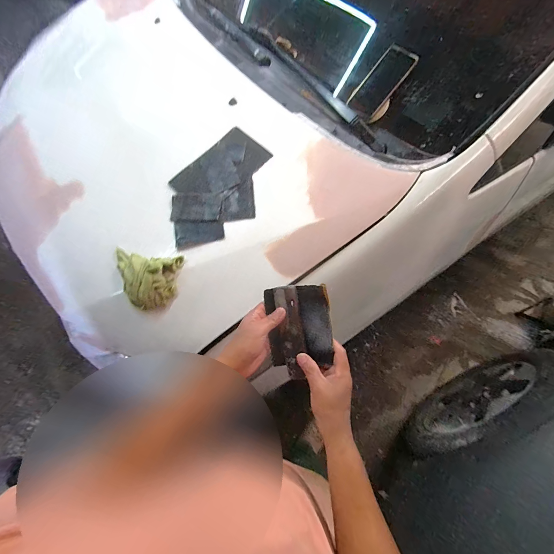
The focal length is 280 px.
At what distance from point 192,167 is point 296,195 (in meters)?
0.272

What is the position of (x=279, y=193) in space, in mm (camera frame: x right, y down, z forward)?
(7, -191, 635)

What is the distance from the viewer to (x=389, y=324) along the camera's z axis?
1714mm

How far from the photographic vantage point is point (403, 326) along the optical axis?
5.587ft

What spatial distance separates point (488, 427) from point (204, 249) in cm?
105.5

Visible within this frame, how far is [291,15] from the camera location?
2.644 ft

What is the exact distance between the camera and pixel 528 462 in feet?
2.299

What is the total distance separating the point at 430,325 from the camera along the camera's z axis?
1675 millimetres

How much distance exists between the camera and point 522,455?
72.5 cm

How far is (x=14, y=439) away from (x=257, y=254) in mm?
1693

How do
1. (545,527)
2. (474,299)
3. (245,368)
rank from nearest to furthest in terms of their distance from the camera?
(245,368) → (545,527) → (474,299)

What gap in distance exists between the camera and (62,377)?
1.517m

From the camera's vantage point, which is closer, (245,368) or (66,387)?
(245,368)

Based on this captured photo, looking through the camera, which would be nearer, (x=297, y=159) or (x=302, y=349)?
(x=302, y=349)

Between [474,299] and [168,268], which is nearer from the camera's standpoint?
[168,268]

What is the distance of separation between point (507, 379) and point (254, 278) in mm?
1230

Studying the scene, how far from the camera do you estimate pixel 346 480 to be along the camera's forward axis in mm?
391

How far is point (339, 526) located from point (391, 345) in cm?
143.2

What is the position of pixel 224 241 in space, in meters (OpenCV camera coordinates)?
(-0.116, -0.079, 0.615)

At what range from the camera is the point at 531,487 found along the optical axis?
0.650 metres

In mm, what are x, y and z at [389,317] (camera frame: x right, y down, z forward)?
(702, 256, 1733)

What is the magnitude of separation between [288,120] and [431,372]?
152.0cm

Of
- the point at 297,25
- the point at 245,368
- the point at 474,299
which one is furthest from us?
the point at 474,299
